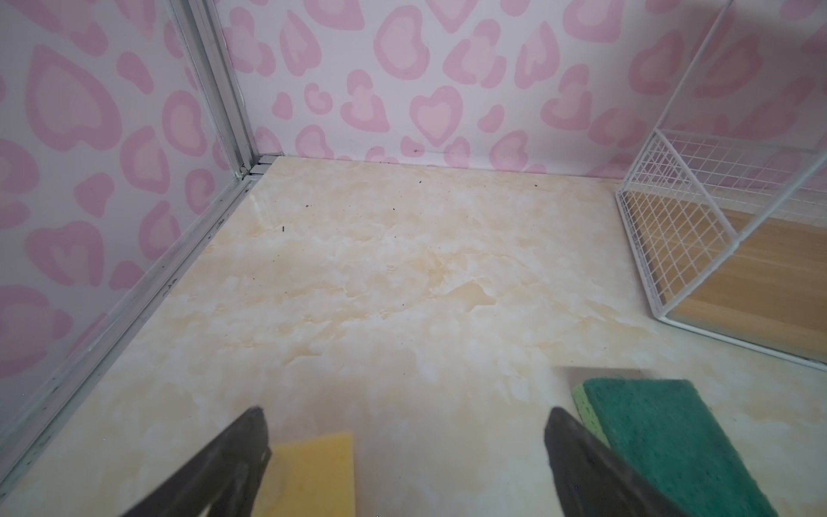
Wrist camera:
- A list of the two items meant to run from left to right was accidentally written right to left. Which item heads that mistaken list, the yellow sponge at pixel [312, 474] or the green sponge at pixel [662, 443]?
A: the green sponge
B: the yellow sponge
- A
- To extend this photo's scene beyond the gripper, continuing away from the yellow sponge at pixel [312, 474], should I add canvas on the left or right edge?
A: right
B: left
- A
